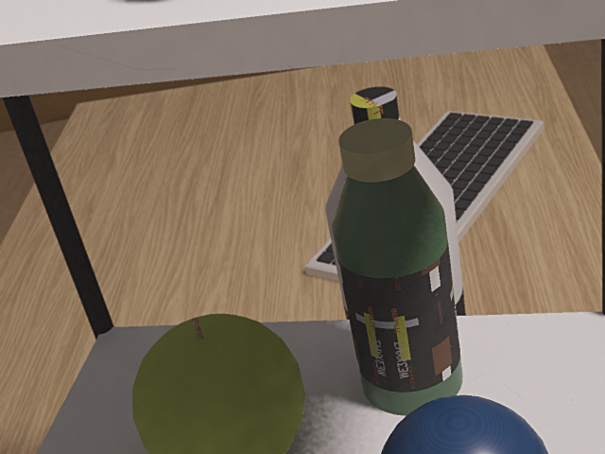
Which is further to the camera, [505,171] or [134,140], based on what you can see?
[134,140]

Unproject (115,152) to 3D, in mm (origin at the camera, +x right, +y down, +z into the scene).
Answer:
(-265, -105, 1311)

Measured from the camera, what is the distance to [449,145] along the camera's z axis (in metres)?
1.12

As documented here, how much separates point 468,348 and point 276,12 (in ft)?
0.98

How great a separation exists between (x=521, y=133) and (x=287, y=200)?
0.961 feet

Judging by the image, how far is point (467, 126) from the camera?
1.16 m

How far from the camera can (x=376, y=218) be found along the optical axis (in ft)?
1.23

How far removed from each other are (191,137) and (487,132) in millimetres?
422

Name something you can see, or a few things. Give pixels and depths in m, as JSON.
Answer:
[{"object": "bottle", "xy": [395, 270], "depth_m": 0.382}]

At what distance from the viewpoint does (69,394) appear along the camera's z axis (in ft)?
1.58

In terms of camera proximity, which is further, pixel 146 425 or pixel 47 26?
pixel 146 425

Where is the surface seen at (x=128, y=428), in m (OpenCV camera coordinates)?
(-0.086, 0.099, 0.454)

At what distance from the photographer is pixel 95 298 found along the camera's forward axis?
51.1 cm

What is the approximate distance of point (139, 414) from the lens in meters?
0.39

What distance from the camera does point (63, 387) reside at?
0.90 m

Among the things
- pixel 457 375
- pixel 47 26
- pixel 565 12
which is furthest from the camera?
pixel 457 375

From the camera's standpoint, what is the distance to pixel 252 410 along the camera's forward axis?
37.5 centimetres

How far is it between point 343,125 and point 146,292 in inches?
15.63
